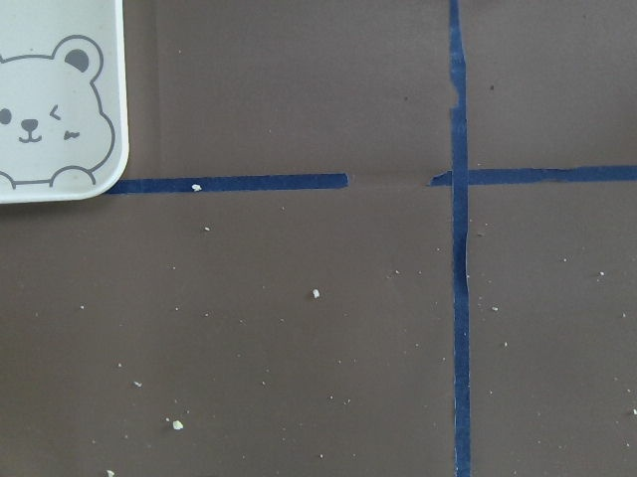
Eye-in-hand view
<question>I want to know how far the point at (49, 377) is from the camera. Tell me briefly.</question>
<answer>From the viewpoint of this photo, the point at (49, 377) is 31.4 cm away.</answer>
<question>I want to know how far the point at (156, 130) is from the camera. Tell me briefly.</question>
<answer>From the viewpoint of this photo, the point at (156, 130) is 30.9 cm away.</answer>
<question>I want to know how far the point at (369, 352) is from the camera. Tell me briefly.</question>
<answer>From the viewpoint of this photo, the point at (369, 352) is 30.1 cm away.</answer>
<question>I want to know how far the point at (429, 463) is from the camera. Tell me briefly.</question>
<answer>From the viewpoint of this photo, the point at (429, 463) is 29.9 cm away.</answer>
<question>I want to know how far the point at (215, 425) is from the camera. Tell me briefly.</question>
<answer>From the viewpoint of this photo, the point at (215, 425) is 30.8 cm away.</answer>
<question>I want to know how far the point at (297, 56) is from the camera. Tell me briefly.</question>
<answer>From the viewpoint of this photo, the point at (297, 56) is 30.3 cm away.</answer>
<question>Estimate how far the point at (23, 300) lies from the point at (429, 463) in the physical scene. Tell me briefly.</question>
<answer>distance from the point at (429, 463) to the point at (23, 300) is roughly 29.4 cm</answer>
